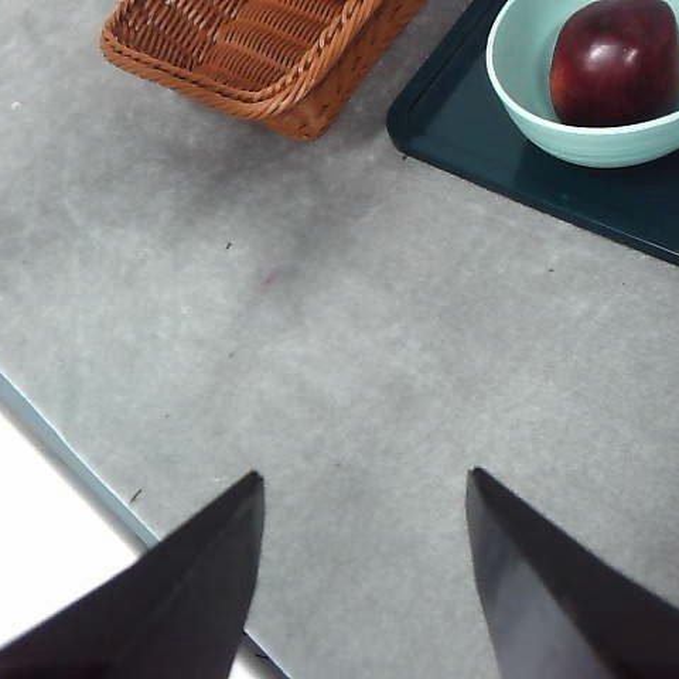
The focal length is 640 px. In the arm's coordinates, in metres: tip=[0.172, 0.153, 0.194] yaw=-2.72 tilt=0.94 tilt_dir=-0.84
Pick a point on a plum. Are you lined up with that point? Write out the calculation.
Plum: pixel (616, 60)
Where the gripper would land if lowered straight down: (518, 601)
Error right in the picture ≈ 0.079 m
Error up in the picture ≈ 0.219 m
Picture right, in the arm's axes = (cos(yaw), sin(yaw)) = (cos(-2.72), sin(-2.72)) = (-0.912, -0.409)
Picture up, in the arm's axes = (-sin(yaw), cos(yaw)) = (0.409, -0.912)
Move = error right × picture right + error up × picture up = 0.079 × (-0.912, -0.409) + 0.219 × (0.409, -0.912) = (0.018, -0.232) m
Target = tip + move = (0.172, 0.153) + (0.018, -0.232) = (0.190, -0.079) m
Distance to move = √(0.018² + (-0.232)²) = 0.233 m
Lined up (within 0.02 m)? 0.233 ≥ 0.02, so no
